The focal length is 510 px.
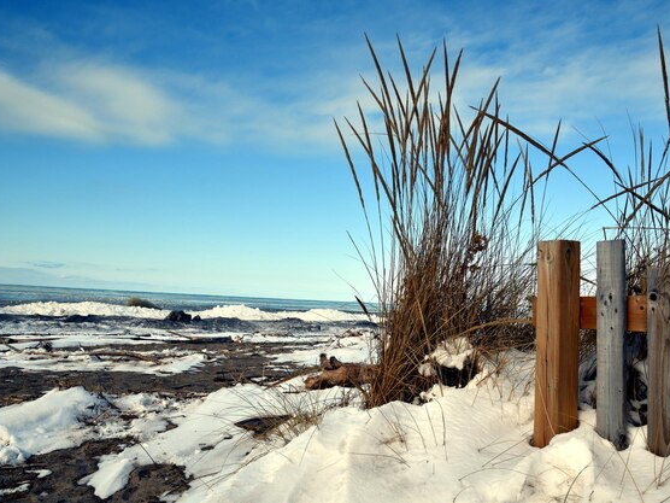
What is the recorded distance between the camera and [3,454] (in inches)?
106

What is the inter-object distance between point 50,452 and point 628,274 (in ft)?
10.00

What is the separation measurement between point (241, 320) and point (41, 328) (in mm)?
5088

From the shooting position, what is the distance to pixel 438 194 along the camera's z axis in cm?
247

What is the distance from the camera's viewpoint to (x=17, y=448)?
276 centimetres

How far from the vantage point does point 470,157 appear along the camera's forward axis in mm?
2448

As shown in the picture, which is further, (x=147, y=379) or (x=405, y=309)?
(x=147, y=379)

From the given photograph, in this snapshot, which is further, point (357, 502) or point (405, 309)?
point (405, 309)

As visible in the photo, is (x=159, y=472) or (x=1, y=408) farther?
(x=1, y=408)

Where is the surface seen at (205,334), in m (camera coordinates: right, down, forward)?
(-2.52, 1.62, 10.11)

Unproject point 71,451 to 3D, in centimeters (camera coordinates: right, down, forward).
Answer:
(-141, 107, 279)

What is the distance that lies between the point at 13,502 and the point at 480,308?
228 cm

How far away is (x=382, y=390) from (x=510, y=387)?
602 millimetres

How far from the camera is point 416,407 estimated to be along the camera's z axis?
2291mm

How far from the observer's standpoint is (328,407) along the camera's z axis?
107 inches

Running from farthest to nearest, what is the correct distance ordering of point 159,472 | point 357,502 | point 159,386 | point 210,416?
point 159,386 → point 210,416 → point 159,472 → point 357,502

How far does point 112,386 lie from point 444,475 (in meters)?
3.38

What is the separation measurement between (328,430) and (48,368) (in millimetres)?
4182

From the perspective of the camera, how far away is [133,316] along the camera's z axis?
13.7 m

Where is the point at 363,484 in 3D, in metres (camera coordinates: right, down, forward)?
(0.10, 0.84, 1.85)

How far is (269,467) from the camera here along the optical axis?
212 centimetres

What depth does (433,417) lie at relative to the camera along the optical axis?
2170mm

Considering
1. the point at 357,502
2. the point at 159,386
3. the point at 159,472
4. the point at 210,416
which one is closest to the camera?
the point at 357,502
